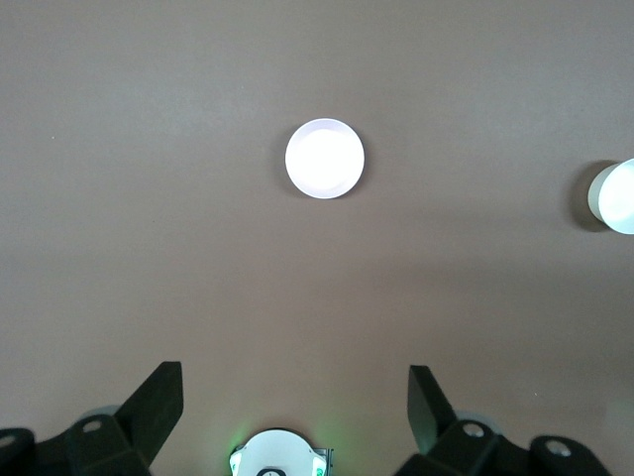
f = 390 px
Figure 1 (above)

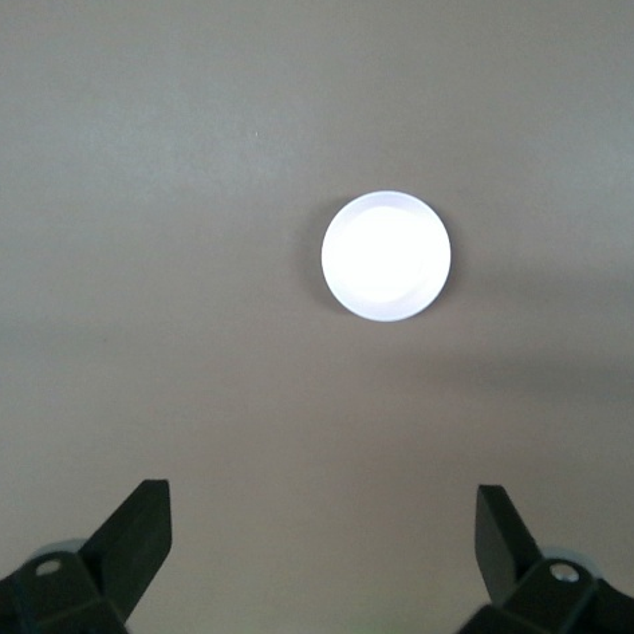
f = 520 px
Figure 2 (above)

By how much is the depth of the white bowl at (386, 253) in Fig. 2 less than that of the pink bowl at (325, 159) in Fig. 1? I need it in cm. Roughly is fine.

10 centimetres

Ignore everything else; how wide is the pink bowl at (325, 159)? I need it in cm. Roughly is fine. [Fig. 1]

13 centimetres

